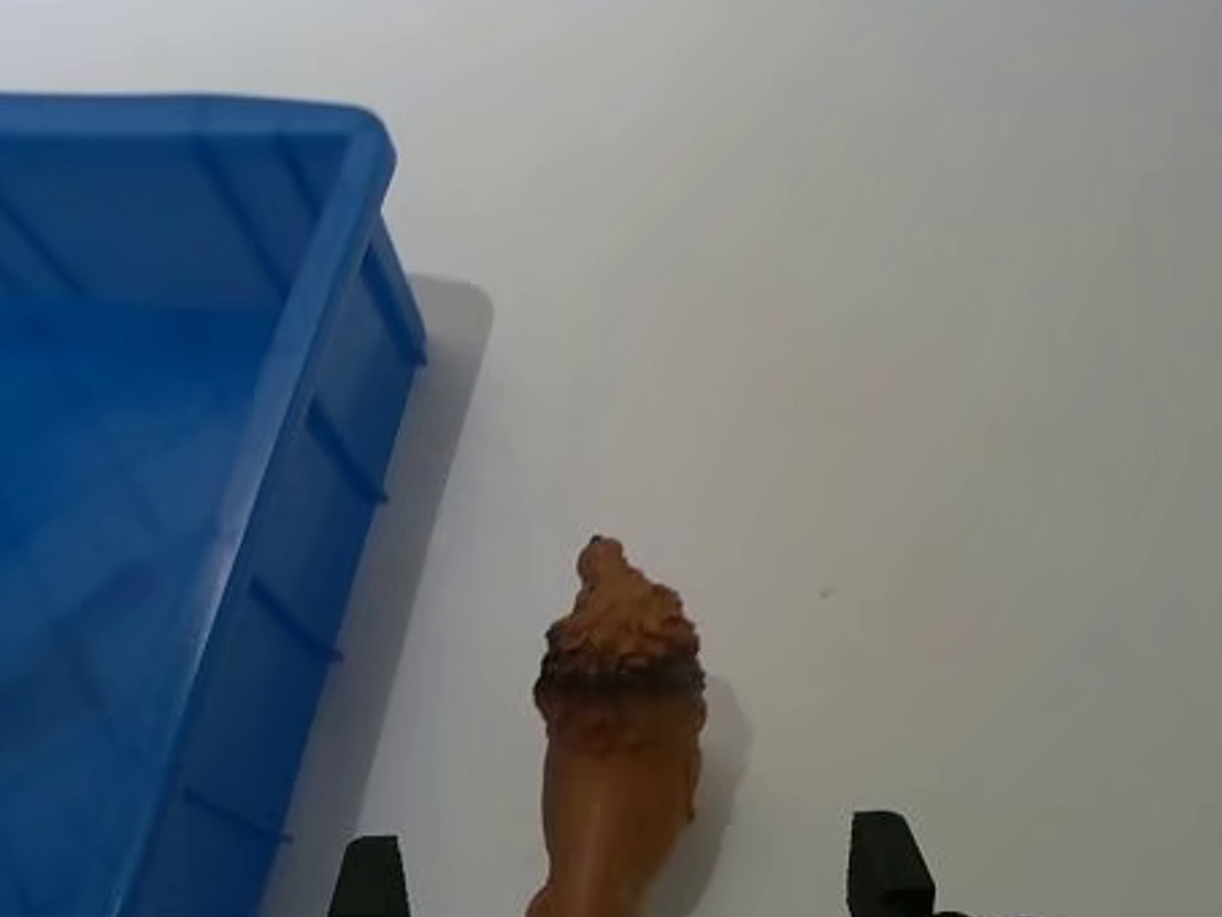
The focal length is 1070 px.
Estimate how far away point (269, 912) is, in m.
0.25
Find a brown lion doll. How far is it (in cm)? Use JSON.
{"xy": [615, 750], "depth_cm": 20.2}
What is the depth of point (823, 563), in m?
0.27
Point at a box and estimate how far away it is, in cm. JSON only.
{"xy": [317, 507], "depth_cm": 26.1}
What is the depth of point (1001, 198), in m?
0.31
